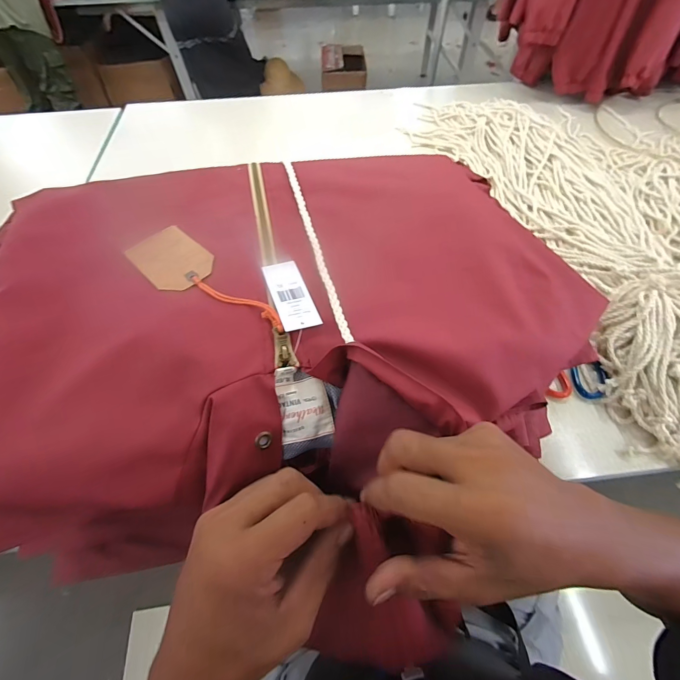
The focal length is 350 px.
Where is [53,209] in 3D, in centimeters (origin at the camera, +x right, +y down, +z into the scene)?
(-30.3, -13.8, 36.5)

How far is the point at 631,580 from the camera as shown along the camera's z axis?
0.664 feet

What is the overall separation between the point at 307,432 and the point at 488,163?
830mm

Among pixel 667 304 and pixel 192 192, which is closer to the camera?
pixel 192 192

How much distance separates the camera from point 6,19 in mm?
1530

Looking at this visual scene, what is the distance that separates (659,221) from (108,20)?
2816 millimetres

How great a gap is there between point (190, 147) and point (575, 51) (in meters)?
1.104

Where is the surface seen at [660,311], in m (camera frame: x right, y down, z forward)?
(0.467, -0.042, 0.504)

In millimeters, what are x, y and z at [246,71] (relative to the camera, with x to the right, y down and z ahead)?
(-536, -1545, 1985)

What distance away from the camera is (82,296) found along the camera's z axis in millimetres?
313

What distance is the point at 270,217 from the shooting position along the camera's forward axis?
367 millimetres

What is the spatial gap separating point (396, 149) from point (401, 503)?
94.4 cm

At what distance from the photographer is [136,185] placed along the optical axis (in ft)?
1.284

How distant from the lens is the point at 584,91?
1000 mm

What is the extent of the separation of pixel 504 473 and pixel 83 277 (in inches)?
15.13

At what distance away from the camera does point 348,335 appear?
0.279m

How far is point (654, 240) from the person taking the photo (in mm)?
647

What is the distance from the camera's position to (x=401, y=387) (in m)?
0.259

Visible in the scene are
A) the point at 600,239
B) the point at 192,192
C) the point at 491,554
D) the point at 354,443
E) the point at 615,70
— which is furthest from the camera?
the point at 615,70

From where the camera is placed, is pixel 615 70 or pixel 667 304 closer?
pixel 667 304

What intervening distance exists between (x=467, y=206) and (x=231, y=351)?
29.7cm

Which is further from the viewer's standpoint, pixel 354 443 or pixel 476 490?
pixel 354 443

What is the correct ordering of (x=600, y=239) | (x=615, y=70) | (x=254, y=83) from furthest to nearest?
(x=254, y=83)
(x=615, y=70)
(x=600, y=239)
